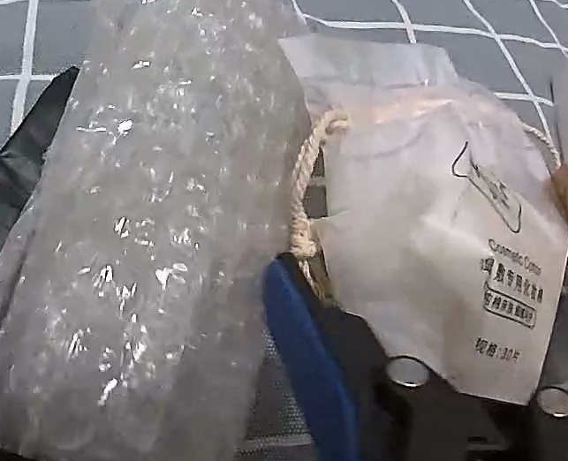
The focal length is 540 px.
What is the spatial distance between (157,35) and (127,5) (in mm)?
13

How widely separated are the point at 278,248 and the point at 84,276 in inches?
1.76

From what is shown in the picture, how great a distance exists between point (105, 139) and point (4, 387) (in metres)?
0.05

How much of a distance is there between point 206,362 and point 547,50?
0.739 ft

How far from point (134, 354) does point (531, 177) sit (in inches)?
4.96

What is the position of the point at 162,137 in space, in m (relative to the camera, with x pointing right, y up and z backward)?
(-0.024, 0.019, -0.107)

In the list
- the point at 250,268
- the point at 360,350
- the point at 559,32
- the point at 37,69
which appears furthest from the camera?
the point at 559,32

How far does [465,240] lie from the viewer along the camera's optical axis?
0.12 meters

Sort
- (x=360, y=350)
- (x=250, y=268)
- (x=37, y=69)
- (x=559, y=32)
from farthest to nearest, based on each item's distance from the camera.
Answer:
(x=559, y=32) → (x=37, y=69) → (x=250, y=268) → (x=360, y=350)

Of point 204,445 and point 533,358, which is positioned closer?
point 204,445

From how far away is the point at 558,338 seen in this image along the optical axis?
16.6cm

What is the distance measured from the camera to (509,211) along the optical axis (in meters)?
0.13

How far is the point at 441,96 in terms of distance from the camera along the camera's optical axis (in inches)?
5.98

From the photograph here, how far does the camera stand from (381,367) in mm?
89

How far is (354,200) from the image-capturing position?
4.98 inches

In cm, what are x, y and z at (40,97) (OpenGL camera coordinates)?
(-6.6, 3.6, -13.4)

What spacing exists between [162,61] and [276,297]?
0.185 ft

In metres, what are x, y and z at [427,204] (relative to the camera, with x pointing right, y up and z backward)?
(0.034, 0.005, -0.124)

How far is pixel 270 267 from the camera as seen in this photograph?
0.11 m

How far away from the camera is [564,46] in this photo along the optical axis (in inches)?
9.62

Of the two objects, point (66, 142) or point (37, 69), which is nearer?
point (66, 142)

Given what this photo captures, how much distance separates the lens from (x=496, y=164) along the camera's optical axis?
0.472 ft
